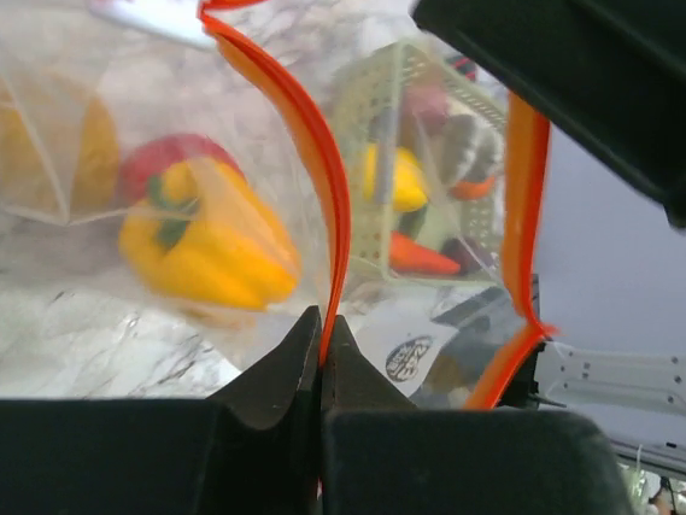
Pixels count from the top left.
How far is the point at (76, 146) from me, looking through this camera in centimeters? Its depth is about 28.5 cm.
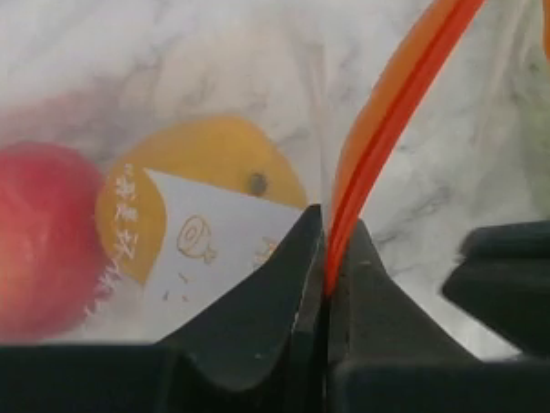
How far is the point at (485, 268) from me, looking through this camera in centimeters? Its depth is about 18.3 cm.
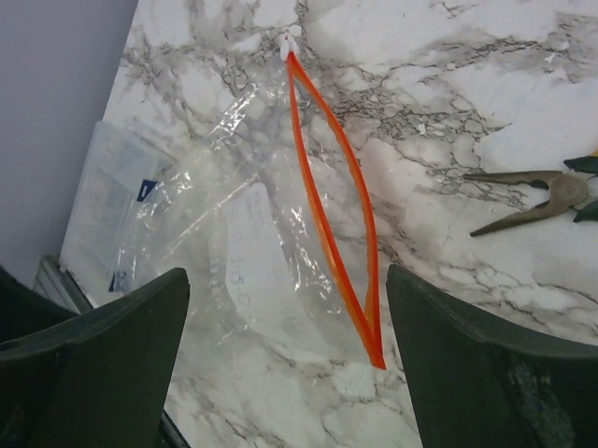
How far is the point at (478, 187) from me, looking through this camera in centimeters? Its depth is about 24.8 cm.
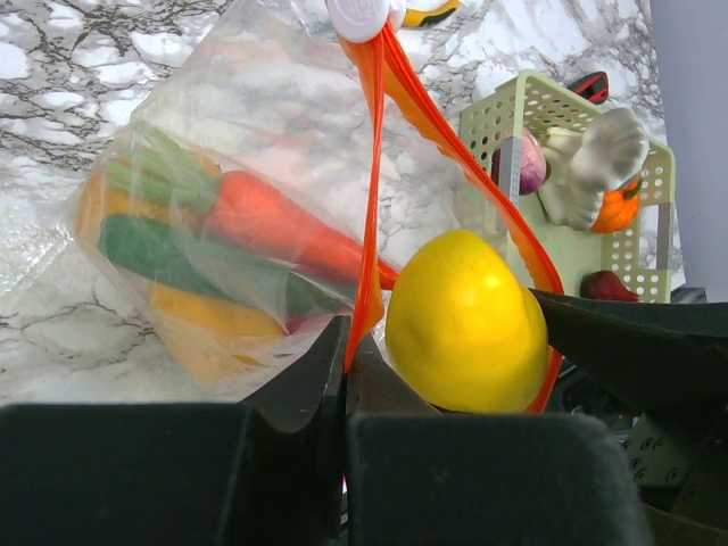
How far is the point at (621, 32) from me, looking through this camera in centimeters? Its depth is about 62.4 cm.
